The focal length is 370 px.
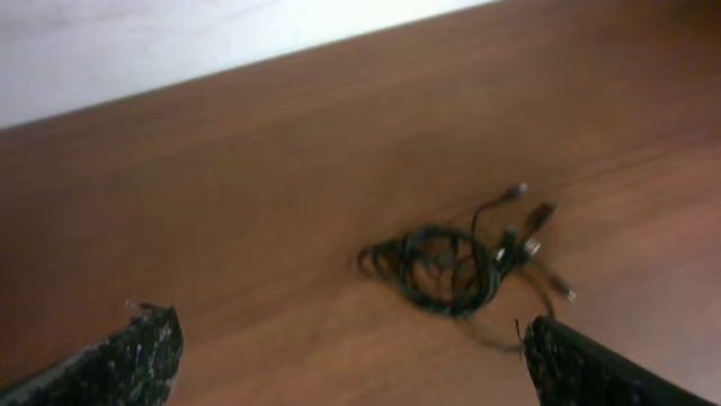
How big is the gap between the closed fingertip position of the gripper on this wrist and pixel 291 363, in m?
0.284

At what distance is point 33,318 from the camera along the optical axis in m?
0.378

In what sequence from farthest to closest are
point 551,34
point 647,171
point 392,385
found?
point 551,34
point 647,171
point 392,385

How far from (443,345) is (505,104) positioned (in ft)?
1.178

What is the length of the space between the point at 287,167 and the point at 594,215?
37.6cm

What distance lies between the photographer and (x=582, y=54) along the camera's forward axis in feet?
1.934

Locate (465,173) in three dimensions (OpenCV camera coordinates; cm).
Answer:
(13.2, -3.9, 46.3)

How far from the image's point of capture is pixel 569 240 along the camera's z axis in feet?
1.328

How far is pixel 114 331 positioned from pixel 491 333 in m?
0.377

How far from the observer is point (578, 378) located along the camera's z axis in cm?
7.7

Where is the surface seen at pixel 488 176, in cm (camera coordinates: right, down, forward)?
(15.9, -3.4, 45.8)

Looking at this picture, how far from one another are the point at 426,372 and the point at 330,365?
3.51 inches

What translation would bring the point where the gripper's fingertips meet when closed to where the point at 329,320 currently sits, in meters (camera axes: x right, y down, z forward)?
(-0.031, 0.084, 0.271)

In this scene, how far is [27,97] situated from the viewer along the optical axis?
523 mm

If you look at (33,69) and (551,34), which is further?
(551,34)

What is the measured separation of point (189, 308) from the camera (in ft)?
1.240

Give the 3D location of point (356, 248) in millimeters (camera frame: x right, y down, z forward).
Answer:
(-5, 50, 409)

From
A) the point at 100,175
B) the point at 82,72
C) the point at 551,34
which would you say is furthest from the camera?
the point at 551,34

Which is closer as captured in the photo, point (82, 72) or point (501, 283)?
point (501, 283)

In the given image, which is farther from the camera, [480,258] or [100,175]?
[100,175]

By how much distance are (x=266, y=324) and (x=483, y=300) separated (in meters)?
0.219

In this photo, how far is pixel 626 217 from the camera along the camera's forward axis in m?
0.418

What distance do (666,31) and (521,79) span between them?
0.298 meters

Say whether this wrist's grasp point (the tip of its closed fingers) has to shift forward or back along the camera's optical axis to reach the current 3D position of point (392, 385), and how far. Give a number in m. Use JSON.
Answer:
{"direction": "forward", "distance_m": 0.236}

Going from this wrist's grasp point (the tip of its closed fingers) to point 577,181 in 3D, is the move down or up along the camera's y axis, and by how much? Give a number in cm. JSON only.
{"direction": "up", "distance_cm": 6.2}

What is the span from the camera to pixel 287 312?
37.2 cm

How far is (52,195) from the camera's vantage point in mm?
469
